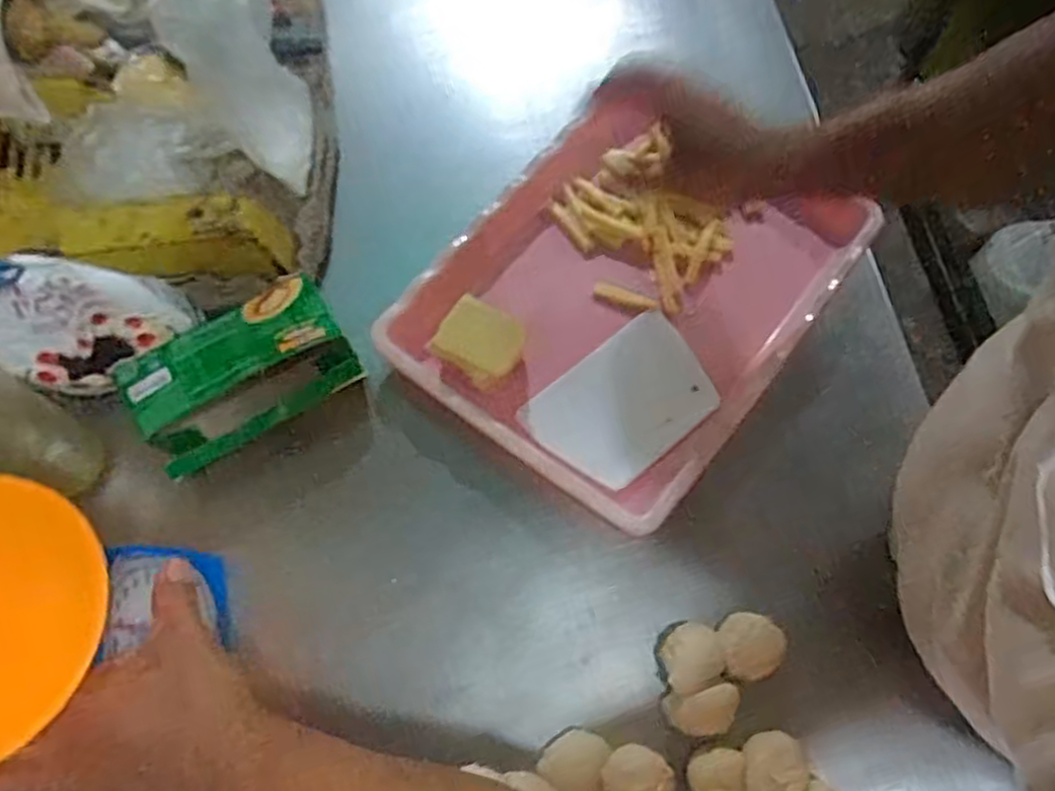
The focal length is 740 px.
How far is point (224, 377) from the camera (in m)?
0.544
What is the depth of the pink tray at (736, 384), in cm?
63.0
